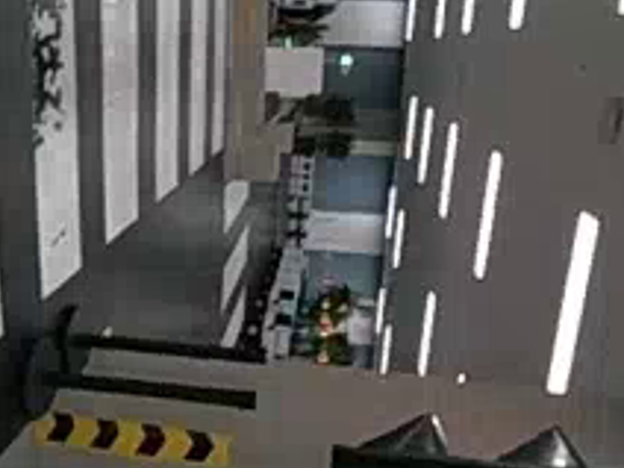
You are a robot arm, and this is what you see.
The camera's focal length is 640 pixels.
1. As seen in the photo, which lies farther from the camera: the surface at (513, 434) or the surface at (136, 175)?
The surface at (136, 175)
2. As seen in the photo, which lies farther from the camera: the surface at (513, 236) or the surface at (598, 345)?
The surface at (513, 236)
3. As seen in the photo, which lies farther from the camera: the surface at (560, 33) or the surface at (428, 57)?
The surface at (428, 57)
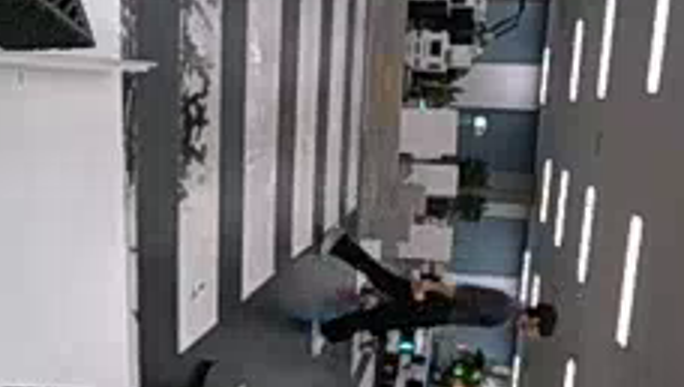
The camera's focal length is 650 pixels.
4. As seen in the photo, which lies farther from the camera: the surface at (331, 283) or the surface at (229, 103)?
The surface at (331, 283)
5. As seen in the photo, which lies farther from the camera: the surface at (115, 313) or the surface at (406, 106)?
The surface at (406, 106)
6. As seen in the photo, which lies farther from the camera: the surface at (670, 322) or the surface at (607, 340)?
The surface at (607, 340)
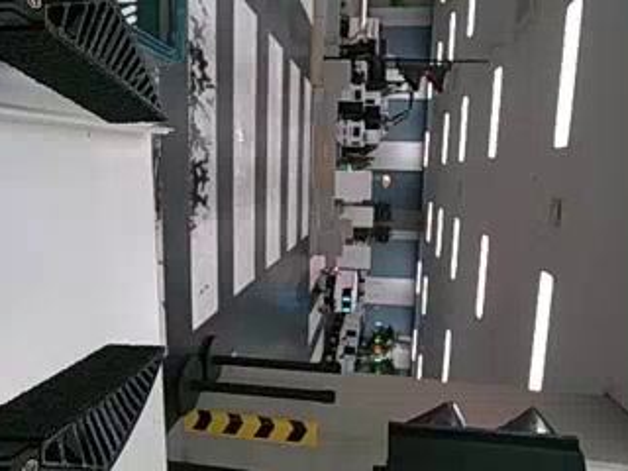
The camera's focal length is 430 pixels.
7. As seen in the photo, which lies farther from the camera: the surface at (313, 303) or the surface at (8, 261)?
The surface at (313, 303)
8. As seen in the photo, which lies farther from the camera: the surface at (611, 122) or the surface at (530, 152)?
The surface at (530, 152)
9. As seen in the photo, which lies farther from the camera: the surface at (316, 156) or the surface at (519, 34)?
The surface at (316, 156)
